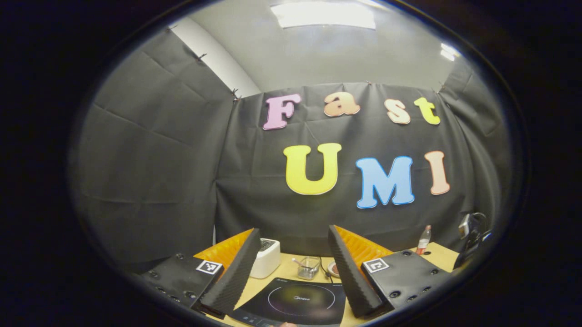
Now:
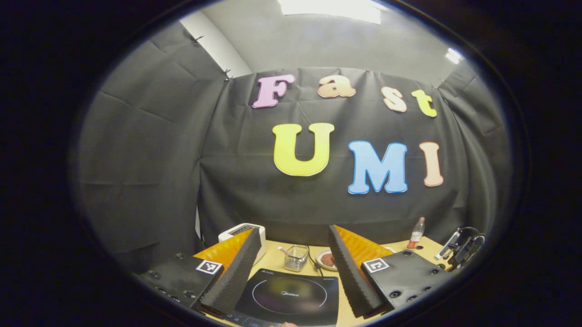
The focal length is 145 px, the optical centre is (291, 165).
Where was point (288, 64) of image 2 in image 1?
[293, 81]
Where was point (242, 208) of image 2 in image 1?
[258, 224]
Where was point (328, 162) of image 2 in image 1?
[337, 181]
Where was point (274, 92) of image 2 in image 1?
[283, 114]
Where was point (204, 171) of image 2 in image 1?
[221, 191]
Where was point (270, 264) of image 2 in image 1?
[284, 273]
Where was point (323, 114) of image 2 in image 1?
[330, 133]
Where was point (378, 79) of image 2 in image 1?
[380, 92]
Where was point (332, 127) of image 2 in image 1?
[339, 146]
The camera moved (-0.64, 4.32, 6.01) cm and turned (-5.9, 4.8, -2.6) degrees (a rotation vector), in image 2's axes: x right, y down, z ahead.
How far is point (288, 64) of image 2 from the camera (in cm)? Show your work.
In image 1: (293, 81)
Lens distortion: too large to triangulate
Estimated depth ≈ 224.6 cm
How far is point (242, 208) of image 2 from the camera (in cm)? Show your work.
In image 1: (258, 224)
Lens distortion: too large to triangulate
Estimated depth ≈ 81.0 cm
